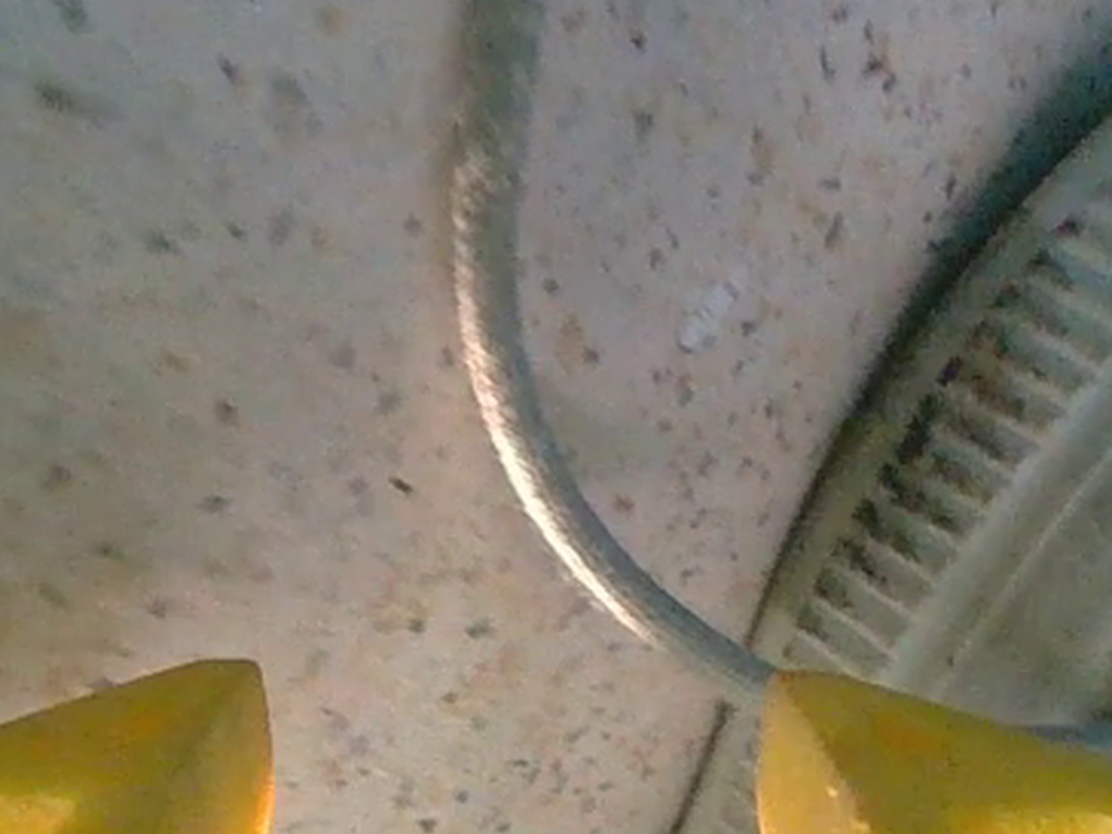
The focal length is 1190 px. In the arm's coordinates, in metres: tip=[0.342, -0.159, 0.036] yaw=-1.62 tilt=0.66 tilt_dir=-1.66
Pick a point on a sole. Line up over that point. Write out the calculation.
Sole: pixel (1110, 389)
Where the gripper would land: (348, 561)
Gap right in the image ≈ 0.080 m
Gap up in the image ≈ 0.003 m
Image right, in the arm's axes = (cos(yaw), sin(yaw)) = (cos(-1.62), sin(-1.62)) = (-0.049, -0.999)
Image up, in the arm's axes = (-sin(yaw), cos(yaw)) = (0.999, -0.049)
Move = gap right × image right + gap up × image up = 0.080 × (-0.049, -0.999) + 0.003 × (0.999, -0.049) = (-0.001, -0.080) m
Target = tip + move = (0.342, -0.159) + (-0.001, -0.080) = (0.341, -0.239) m
Length of the move = √((-0.001)² + (-0.080)²) = 0.080 m
Already lined up (within 0.02 m)? 0.080 ≥ 0.02, so no
